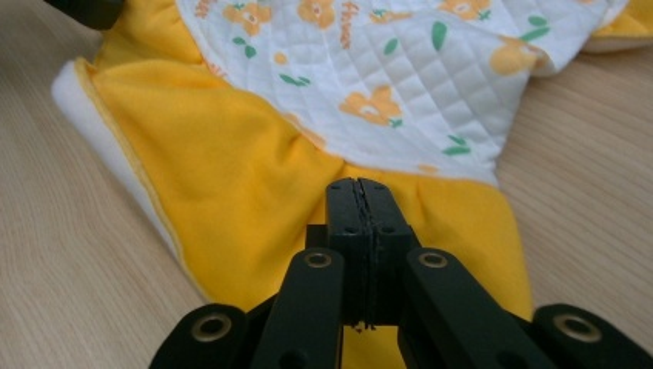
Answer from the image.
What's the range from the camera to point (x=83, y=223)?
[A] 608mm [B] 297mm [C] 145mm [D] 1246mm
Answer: C
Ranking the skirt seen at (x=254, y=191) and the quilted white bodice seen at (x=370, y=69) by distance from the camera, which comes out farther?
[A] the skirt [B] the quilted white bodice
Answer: B
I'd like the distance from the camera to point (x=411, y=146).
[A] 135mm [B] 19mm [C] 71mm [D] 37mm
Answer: A
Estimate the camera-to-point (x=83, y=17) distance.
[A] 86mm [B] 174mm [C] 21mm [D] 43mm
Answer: B
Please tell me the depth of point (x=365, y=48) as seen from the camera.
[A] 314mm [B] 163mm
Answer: B
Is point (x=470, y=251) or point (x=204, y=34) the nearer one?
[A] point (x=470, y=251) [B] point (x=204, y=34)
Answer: A
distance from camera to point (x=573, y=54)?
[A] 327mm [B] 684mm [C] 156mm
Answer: C
